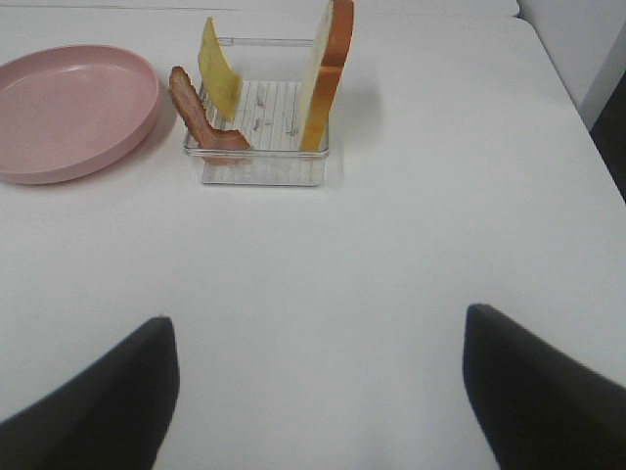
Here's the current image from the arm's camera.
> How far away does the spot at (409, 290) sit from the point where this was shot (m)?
I'd say 0.400m.
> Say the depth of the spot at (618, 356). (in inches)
It's roughly 14.3in from the lens.
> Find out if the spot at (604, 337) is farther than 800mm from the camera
Nope
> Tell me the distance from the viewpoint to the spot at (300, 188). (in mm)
Depth: 474mm.
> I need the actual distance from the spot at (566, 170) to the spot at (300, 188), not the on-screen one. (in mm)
Straight line: 265mm.
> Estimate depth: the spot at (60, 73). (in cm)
Maybe 57.4cm.
